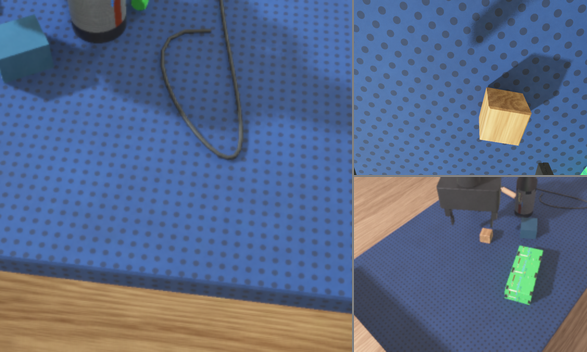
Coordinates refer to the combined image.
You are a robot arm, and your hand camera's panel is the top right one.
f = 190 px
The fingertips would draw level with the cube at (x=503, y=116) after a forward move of 2.9 cm.
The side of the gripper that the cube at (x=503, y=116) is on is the right.
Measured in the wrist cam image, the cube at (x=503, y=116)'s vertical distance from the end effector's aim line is 1.4 cm up.
